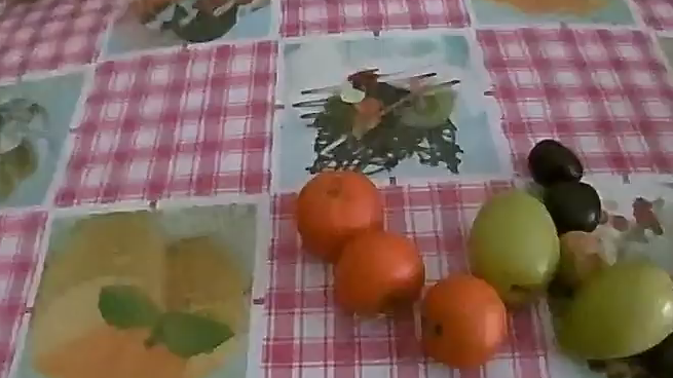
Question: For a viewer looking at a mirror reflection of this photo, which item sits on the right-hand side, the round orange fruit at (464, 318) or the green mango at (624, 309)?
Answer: the round orange fruit

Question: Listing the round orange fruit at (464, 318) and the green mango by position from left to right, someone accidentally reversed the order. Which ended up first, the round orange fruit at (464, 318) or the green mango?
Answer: the green mango

